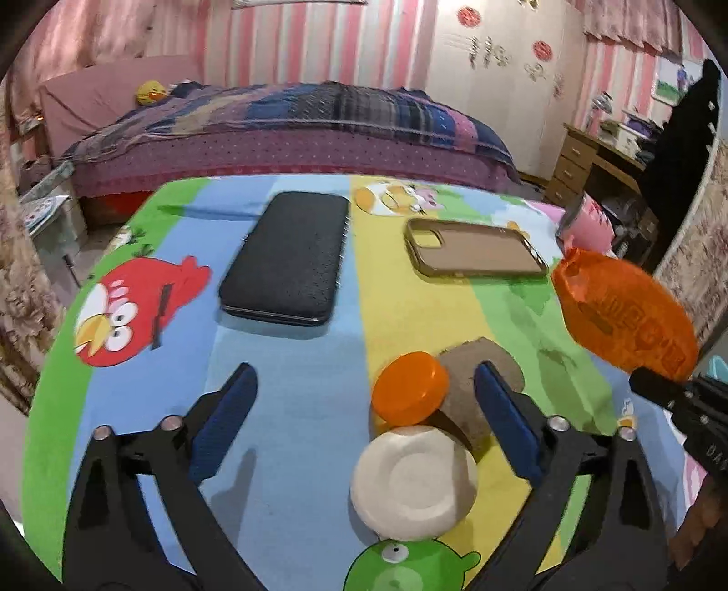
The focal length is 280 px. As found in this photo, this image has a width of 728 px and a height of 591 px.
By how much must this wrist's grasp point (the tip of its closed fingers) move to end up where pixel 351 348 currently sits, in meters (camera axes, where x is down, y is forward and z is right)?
(0.001, 0.038, -0.007)

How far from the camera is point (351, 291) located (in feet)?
0.666

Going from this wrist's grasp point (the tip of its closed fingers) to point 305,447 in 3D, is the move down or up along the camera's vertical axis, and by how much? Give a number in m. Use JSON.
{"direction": "down", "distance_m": 0.044}

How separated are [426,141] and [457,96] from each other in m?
1.570

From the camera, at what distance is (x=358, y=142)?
860mm

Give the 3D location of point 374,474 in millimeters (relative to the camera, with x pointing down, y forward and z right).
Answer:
(80, 102, 5)

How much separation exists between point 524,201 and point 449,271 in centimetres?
28.7

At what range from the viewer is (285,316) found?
17.0 centimetres

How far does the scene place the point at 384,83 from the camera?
2239mm

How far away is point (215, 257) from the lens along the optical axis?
0.213 metres

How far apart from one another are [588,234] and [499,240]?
13.9 cm

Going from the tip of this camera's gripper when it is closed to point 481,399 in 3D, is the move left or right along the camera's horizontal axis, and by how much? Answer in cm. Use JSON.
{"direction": "right", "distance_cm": 4.8}

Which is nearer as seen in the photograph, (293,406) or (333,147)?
(293,406)

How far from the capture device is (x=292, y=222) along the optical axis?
233 millimetres

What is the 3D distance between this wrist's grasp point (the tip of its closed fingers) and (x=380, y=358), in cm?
3.7

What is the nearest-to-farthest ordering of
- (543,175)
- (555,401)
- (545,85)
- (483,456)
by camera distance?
(483,456) → (555,401) → (545,85) → (543,175)

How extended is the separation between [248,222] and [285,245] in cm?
7.5

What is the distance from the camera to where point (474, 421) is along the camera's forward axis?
117 mm

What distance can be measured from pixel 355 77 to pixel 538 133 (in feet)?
6.067

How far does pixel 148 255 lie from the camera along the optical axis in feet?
0.675

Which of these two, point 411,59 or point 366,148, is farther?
point 411,59

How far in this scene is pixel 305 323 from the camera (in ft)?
0.570

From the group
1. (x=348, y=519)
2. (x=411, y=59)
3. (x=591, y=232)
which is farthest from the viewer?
(x=411, y=59)

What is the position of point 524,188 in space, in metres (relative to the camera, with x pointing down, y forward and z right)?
(-0.906, 2.118, 1.445)

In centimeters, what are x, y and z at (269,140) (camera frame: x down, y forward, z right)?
(-51.1, 83.2, -32.6)

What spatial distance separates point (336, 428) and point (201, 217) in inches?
9.79
